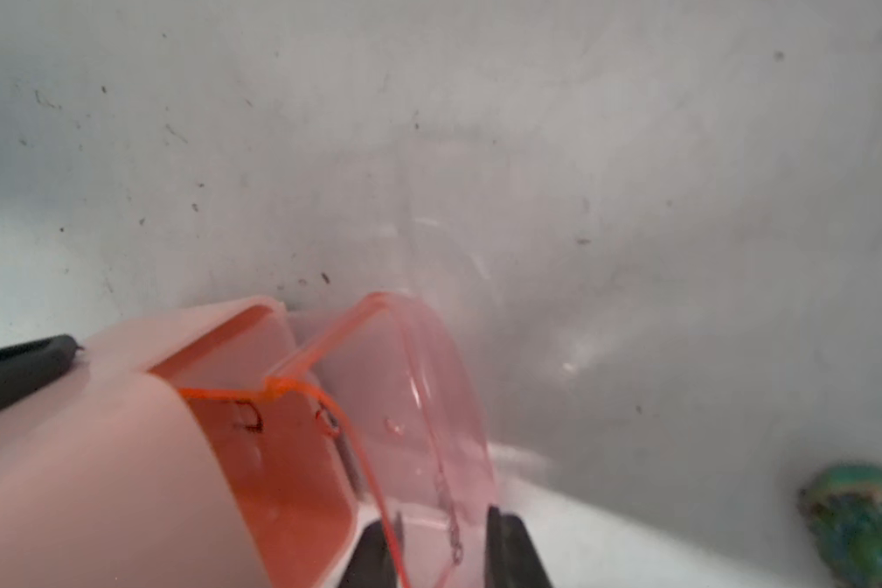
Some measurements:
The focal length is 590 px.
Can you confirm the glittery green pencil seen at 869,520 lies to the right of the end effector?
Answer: yes
